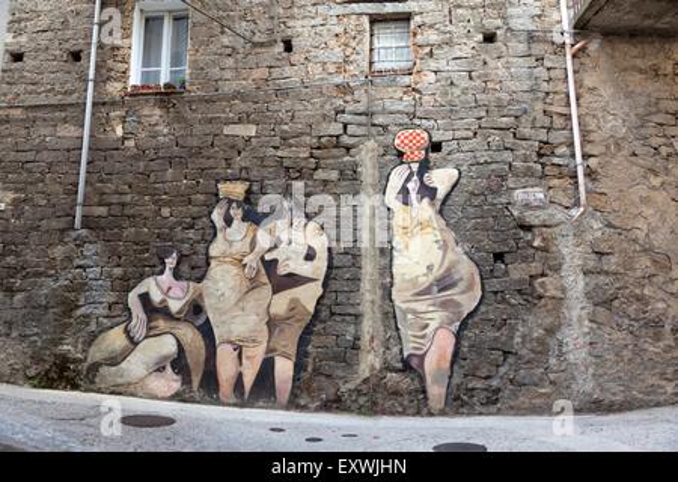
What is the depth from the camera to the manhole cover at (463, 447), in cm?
395.3
